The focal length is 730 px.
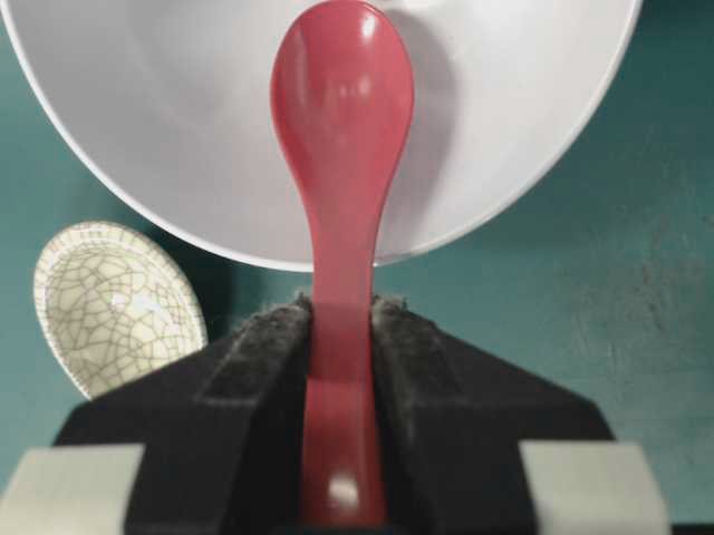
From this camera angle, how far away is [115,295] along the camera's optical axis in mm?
264

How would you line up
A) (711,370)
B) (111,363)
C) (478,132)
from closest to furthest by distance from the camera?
(478,132)
(711,370)
(111,363)

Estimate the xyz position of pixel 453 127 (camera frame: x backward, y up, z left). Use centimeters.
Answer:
(-19.2, 4.0, -2.7)

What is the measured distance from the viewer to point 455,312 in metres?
0.250

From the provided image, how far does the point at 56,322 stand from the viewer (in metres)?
0.256

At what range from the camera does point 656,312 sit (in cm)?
23.4

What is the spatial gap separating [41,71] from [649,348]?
200 millimetres

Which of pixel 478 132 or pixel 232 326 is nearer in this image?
pixel 478 132

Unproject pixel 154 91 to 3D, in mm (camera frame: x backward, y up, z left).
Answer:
(-197, 51, 54)

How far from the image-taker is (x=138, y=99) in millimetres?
194

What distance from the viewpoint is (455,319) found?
9.87 inches

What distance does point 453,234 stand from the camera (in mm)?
174

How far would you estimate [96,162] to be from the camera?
0.185 metres

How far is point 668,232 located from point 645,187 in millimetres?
16

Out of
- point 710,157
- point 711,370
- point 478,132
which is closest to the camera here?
point 478,132

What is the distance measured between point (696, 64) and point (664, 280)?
0.218 ft

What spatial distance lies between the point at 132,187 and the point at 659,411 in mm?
188

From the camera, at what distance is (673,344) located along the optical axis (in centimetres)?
23.8

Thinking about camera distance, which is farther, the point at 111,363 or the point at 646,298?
the point at 111,363

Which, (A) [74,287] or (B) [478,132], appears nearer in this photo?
(B) [478,132]

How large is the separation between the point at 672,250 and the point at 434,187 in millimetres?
87

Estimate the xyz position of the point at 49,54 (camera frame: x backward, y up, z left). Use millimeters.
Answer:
(-181, 56, 76)

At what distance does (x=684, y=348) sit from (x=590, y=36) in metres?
0.123
